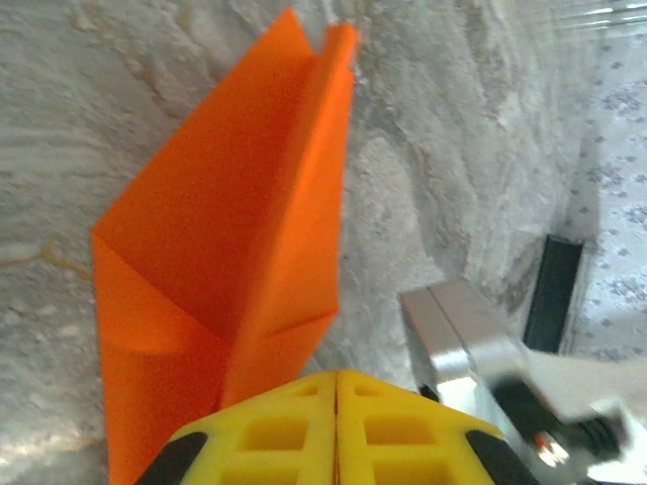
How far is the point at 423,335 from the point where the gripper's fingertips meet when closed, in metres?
0.029

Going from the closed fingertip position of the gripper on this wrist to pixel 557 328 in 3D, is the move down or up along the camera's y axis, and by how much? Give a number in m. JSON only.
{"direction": "down", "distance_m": 0.074}

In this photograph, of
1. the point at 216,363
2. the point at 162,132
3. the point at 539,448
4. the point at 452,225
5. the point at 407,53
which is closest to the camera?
the point at 539,448

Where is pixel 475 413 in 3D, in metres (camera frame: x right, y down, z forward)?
(0.036, 0.041, 0.095)

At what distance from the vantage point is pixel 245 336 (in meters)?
0.135

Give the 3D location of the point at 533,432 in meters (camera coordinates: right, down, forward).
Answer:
(0.044, 0.041, 0.084)

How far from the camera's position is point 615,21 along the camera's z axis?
1.967ft

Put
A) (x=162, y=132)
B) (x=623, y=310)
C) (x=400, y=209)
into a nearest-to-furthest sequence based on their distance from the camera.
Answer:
(x=162, y=132) < (x=400, y=209) < (x=623, y=310)

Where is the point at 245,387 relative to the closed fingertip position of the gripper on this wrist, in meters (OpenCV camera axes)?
(-0.031, 0.017, 0.049)

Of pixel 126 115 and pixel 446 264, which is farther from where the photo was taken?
pixel 446 264

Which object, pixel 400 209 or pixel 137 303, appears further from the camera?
pixel 400 209

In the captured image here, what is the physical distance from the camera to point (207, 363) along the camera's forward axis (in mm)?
127

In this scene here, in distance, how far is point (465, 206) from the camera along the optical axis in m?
0.278

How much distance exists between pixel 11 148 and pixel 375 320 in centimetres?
17.0

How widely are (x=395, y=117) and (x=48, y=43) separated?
14.1 centimetres

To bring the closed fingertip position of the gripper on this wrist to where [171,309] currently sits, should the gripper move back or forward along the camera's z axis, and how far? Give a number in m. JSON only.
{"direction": "forward", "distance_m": 0.022}

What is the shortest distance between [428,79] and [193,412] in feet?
0.611

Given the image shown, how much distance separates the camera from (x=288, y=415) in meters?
0.070

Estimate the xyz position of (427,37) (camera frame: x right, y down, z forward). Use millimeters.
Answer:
(49, -102, 196)

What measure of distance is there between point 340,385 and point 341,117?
0.108 m

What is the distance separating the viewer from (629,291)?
59.5 cm

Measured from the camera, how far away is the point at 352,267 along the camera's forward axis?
0.186m

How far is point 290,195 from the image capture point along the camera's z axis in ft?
0.440

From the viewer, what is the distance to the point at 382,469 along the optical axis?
0.188 feet

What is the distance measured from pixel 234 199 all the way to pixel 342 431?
0.268ft

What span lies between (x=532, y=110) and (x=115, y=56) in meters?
0.363

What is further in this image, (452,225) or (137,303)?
(452,225)
